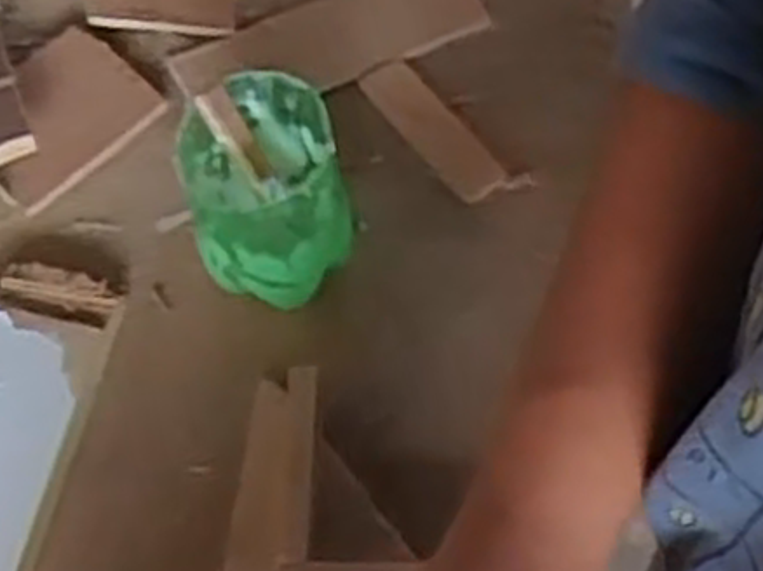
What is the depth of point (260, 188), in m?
0.46
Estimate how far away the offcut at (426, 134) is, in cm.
54.2
